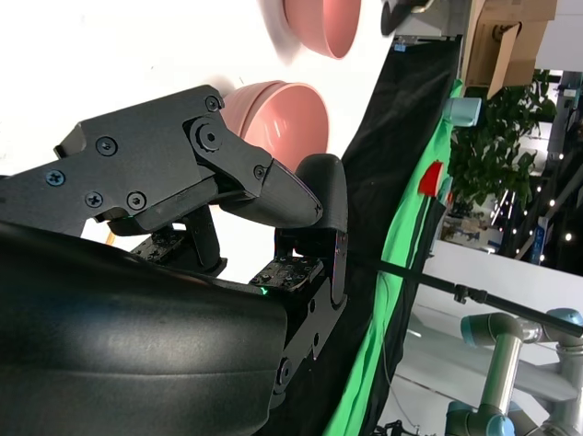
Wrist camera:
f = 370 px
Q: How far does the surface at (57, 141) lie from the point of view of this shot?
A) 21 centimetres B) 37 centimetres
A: A
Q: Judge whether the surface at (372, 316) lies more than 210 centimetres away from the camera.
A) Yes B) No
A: B
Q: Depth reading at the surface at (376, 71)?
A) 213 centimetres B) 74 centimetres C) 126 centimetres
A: B
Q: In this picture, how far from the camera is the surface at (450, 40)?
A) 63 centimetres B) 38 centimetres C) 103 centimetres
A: C
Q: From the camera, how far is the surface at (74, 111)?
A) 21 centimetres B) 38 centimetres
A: A
